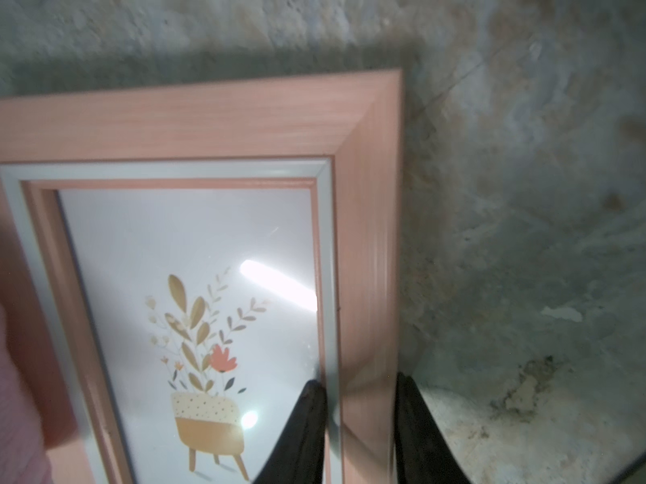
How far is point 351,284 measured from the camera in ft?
0.252

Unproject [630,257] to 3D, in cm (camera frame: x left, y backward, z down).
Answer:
(-8.6, -6.7, 0.4)

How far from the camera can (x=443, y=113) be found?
70mm

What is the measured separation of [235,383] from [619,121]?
139mm

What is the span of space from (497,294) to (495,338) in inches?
0.57

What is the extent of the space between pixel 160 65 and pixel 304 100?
0.050 metres

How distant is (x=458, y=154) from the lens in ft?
0.235

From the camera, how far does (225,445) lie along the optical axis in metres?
0.115

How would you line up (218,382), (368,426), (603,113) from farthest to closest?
(218,382), (368,426), (603,113)

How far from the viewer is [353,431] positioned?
3.41 inches

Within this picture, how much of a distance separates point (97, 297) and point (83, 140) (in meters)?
0.054

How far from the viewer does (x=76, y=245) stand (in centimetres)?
10.7

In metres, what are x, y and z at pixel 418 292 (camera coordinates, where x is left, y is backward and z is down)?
(-0.031, -0.085, 0.015)

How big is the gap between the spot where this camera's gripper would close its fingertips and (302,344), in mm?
25

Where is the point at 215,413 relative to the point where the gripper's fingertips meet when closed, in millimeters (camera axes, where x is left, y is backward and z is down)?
(52, -17, 12)

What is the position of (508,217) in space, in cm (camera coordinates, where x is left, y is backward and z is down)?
(-5.3, -7.2, -0.7)

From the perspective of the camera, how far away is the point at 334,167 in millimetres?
71

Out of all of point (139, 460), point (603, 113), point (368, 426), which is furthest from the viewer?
point (139, 460)

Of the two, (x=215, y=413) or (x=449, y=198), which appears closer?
(x=449, y=198)

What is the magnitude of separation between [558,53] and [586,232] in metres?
0.045

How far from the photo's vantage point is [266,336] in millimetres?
96

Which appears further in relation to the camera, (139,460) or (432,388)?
(139,460)

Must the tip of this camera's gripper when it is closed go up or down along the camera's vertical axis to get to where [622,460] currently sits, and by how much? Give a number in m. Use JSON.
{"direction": "down", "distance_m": 0.018}

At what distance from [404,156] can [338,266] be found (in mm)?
35

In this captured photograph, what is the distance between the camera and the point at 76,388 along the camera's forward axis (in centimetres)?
11.9

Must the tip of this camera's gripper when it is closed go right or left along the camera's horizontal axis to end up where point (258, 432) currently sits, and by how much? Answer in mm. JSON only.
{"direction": "left", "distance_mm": 35}

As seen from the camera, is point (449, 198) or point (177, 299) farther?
point (177, 299)
